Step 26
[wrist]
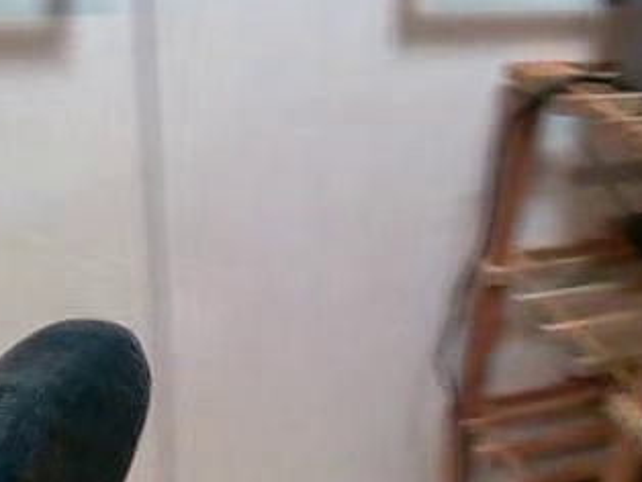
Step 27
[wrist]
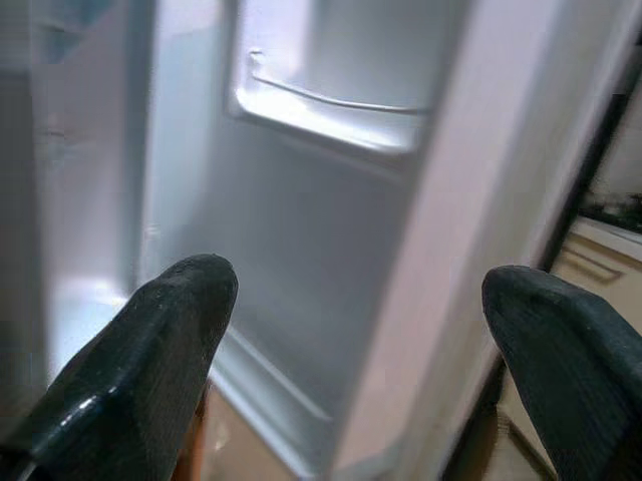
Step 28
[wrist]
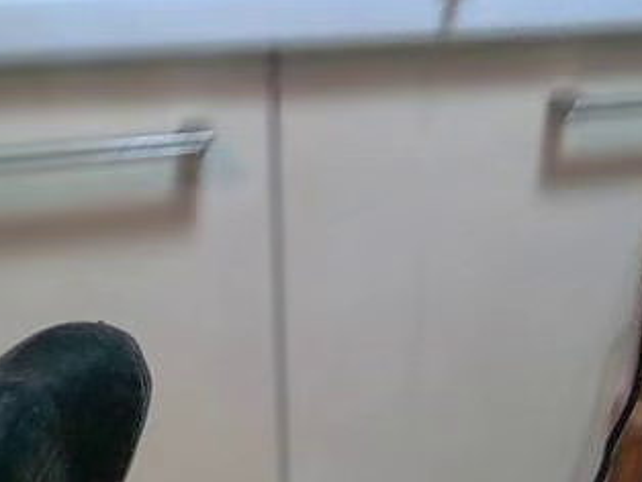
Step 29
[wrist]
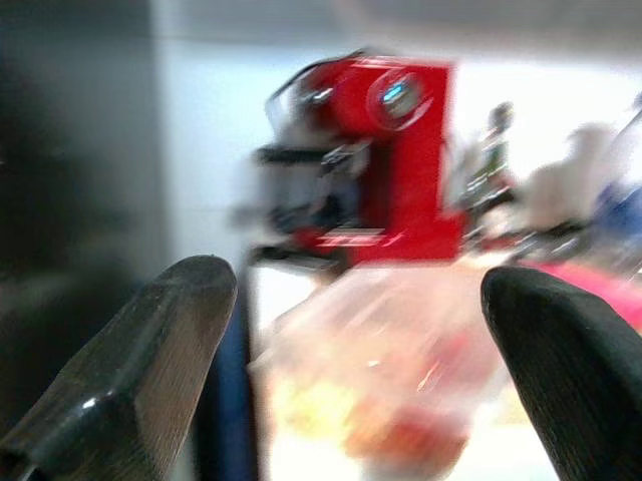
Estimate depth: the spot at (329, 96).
21.9 inches

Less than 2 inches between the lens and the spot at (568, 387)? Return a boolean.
false

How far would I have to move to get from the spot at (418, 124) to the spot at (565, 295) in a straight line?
19.8 inches

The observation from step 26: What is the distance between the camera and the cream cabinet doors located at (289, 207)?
26.8 inches

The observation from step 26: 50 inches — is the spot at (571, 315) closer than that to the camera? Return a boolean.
true

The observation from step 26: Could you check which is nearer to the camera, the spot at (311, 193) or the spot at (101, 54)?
the spot at (101, 54)

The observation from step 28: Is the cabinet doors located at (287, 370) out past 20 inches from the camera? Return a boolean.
true

